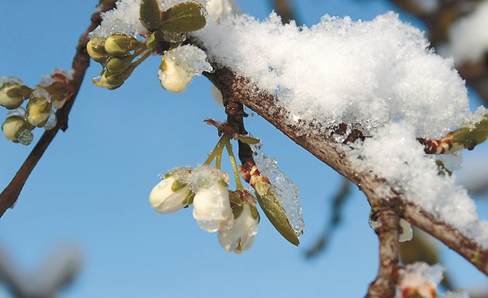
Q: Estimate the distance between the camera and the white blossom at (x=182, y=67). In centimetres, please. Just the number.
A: 15.9
